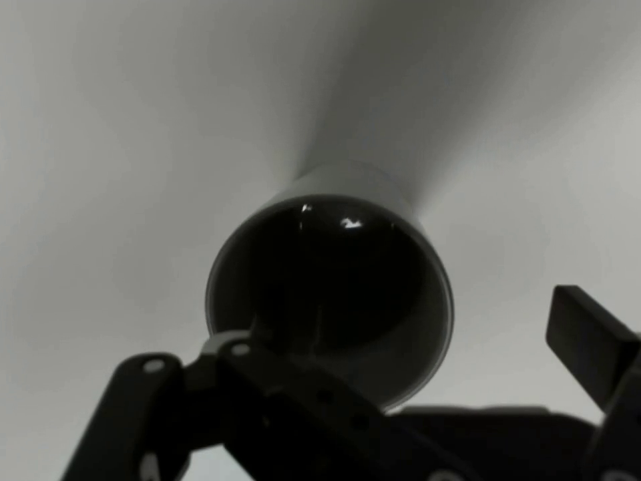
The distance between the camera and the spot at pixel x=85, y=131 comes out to 28.0 cm.
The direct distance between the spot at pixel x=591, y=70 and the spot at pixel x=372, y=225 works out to 13.4 cm.
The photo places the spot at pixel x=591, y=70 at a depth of 24.1 cm.
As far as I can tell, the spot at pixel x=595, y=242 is 26.8 cm from the camera.
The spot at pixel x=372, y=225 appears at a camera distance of 27.6 cm.
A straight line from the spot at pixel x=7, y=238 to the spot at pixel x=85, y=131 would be 9.0 cm long.
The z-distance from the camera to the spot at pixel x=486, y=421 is 9.3 cm.
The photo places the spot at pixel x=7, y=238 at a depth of 30.7 cm.
